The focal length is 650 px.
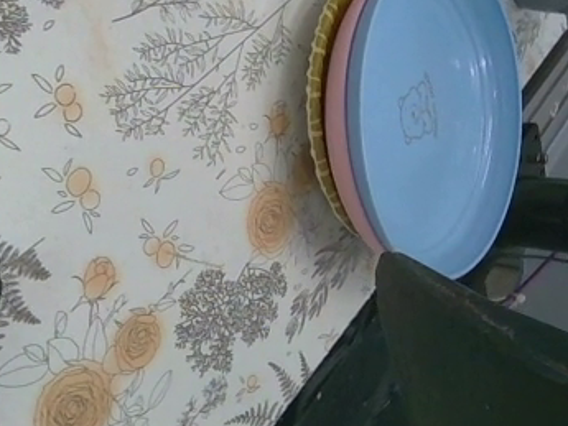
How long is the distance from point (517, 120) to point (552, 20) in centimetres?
25.7

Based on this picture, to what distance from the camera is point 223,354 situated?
343 mm

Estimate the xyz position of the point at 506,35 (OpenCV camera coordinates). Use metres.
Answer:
(0.147, -0.119, 0.450)

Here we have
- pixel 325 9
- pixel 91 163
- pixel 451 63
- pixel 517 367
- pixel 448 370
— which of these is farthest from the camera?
pixel 451 63

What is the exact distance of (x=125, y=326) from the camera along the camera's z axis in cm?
29.0

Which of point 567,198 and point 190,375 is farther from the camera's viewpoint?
point 567,198

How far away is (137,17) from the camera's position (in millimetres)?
277

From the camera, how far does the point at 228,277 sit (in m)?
0.34

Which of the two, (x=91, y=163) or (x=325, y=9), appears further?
(x=325, y=9)

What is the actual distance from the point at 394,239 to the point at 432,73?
0.369 feet

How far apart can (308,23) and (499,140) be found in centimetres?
17.5

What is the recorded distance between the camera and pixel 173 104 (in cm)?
29.9

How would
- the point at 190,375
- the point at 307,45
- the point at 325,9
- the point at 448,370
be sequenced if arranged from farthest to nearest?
the point at 307,45, the point at 325,9, the point at 190,375, the point at 448,370

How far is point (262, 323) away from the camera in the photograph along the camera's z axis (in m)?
0.37

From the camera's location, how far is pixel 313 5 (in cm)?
37.3

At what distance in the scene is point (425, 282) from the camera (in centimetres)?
12.6

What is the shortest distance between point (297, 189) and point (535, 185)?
27.7 centimetres

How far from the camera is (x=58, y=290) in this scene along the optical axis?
260mm

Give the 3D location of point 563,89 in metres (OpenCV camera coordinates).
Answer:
(0.291, -0.130, 0.716)

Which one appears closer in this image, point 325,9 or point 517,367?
point 517,367

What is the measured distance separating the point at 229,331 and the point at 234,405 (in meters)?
0.04

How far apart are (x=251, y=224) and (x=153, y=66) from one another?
0.342 ft

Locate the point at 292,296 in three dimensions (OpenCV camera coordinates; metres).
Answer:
(0.004, 0.049, 0.384)
